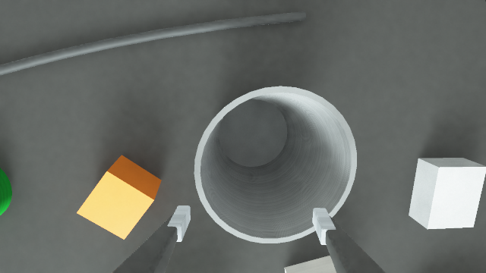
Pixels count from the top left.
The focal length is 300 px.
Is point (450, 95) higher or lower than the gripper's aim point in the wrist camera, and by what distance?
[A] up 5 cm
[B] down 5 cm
A
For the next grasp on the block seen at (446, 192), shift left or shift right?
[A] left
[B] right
B
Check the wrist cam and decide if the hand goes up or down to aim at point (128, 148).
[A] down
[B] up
B
